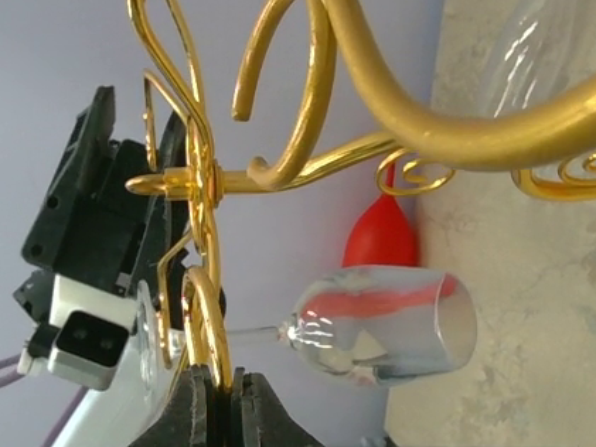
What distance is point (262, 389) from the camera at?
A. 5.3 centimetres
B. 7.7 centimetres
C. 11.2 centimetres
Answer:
C
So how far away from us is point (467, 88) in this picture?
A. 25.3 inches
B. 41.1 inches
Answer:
A
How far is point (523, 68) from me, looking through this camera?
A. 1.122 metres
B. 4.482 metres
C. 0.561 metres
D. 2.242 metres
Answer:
C
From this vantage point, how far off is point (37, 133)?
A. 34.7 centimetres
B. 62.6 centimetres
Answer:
B
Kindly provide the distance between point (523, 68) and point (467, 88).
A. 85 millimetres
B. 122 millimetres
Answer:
A
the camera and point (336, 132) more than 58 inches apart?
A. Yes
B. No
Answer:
B
